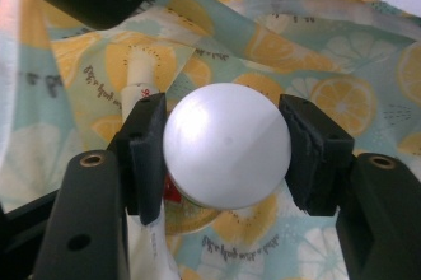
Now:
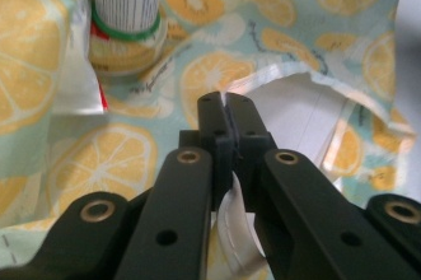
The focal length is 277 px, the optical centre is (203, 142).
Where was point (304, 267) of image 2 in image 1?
on the gripper
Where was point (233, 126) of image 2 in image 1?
on the gripper
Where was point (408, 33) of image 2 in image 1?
out of view
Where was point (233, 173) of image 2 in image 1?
moved
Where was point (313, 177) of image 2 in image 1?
on the gripper
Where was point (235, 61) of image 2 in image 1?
hidden
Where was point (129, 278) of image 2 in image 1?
on the gripper
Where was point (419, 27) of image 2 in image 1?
out of view
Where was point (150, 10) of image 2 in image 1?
hidden
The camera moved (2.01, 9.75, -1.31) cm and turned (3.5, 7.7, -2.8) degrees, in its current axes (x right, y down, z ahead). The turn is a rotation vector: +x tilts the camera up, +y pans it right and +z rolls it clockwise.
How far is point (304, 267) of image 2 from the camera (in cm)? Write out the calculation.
In image 1: it moves with the camera, so can't triangulate
Estimated depth ≈ 5.6 cm
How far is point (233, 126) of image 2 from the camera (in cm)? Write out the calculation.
In image 1: it moves with the camera, so can't triangulate
Estimated depth ≈ 9.6 cm
